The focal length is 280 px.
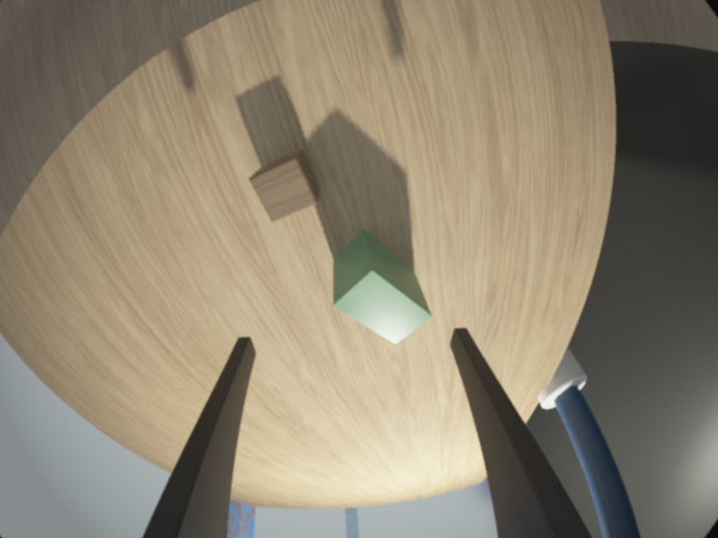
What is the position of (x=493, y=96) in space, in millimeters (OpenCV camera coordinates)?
(79, -100, 125)

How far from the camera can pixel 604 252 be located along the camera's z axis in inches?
17.49

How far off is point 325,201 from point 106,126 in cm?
16.3

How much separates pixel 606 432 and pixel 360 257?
85.4 cm

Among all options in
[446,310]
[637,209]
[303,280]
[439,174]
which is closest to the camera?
[439,174]

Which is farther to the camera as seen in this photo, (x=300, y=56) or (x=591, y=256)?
(x=591, y=256)

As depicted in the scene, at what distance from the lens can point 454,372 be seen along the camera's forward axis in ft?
0.884

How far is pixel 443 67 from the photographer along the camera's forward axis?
0.117 m

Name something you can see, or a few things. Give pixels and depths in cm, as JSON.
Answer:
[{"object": "cube", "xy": [286, 185], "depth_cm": 12.4}, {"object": "block", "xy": [378, 289], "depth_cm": 13.9}]

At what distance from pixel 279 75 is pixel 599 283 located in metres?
0.727

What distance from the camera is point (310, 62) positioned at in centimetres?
11.2

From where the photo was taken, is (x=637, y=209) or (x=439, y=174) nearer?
(x=439, y=174)

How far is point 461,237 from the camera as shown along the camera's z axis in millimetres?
178

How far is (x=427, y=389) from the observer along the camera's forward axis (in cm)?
28.3

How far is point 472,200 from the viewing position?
163 mm

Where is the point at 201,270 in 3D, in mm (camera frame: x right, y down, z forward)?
(-113, 1, 177)

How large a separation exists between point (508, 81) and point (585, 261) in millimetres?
182

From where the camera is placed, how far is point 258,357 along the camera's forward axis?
0.764ft
